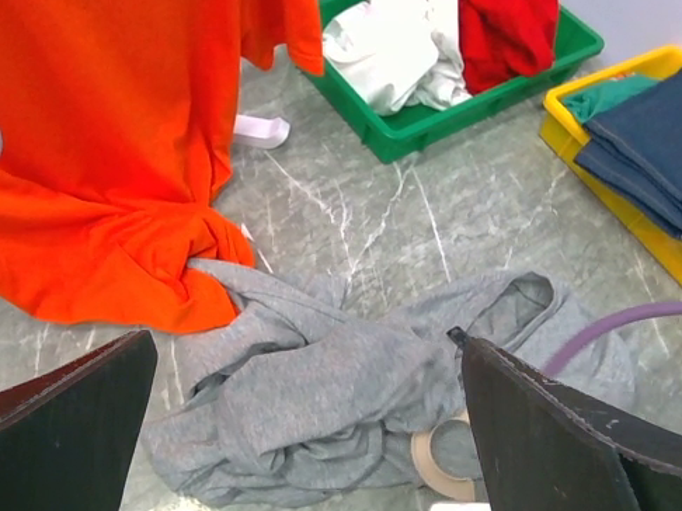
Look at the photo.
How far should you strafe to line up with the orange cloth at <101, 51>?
Left 0.172 meters.
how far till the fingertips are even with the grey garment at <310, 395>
0.128 meters.
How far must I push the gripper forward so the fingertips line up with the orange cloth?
0.316 meters.
